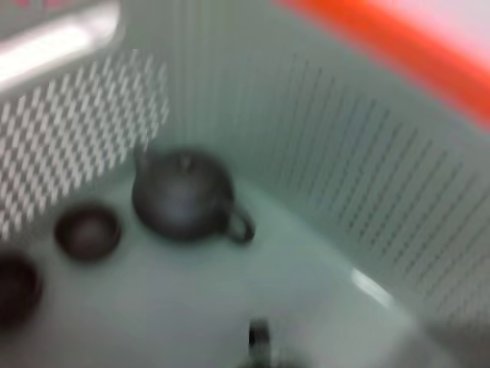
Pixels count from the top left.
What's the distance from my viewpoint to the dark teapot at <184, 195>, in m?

0.353 metres

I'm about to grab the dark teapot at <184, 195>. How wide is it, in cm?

8.1 centimetres

